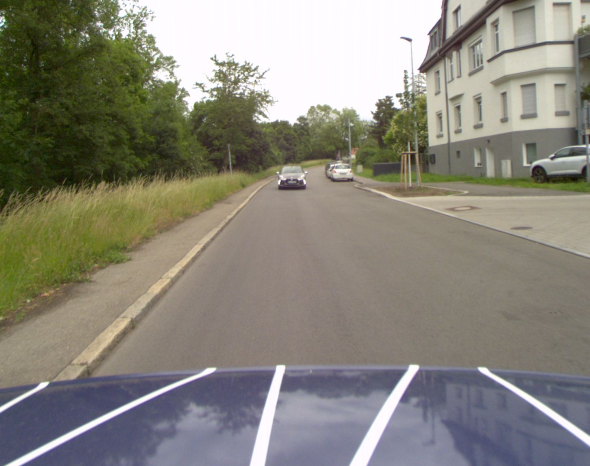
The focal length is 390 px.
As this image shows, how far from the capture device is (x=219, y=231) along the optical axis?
9549 mm

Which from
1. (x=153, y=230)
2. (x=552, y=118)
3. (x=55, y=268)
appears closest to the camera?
(x=55, y=268)

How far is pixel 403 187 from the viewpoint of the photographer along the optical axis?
21578 mm

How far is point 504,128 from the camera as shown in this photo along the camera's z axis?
67.1 feet

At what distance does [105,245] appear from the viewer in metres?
6.81

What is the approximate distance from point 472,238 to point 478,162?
17.9 m

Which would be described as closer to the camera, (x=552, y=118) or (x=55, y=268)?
(x=55, y=268)

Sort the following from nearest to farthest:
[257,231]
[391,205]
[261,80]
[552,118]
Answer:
1. [257,231]
2. [391,205]
3. [552,118]
4. [261,80]

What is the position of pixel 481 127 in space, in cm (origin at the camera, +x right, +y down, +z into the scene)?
(1091, -626, 2285)

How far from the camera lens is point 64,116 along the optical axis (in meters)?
16.4

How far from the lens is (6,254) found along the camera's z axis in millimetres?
5457

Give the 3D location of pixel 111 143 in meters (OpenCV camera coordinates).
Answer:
(-11.40, -5.53, 23.31)

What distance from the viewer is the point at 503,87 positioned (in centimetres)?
1995

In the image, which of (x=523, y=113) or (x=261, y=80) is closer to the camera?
(x=523, y=113)

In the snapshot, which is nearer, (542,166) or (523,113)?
(542,166)

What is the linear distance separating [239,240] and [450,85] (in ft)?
76.8

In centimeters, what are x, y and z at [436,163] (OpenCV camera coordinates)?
(1126, -568, 3177)

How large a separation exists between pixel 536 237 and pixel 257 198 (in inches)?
511

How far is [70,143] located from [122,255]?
54.2 ft

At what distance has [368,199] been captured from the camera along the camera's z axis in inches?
688

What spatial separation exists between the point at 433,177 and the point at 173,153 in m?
19.2

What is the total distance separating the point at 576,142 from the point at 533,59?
174 inches

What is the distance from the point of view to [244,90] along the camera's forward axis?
3828 centimetres
